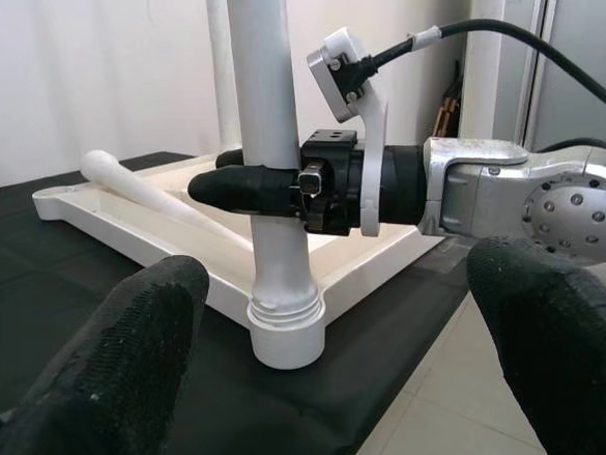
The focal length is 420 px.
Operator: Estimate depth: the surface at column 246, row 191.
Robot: 234 millimeters, roughly.
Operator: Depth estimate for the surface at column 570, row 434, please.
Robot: About 66 millimeters.
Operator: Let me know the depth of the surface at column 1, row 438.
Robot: The surface at column 1, row 438 sits about 54 millimeters away.
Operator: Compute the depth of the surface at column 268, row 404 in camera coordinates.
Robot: The surface at column 268, row 404 sits about 264 millimeters away.
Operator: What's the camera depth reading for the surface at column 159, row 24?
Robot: Around 860 millimeters.
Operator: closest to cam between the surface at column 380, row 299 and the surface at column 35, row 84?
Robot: The surface at column 380, row 299, I think.
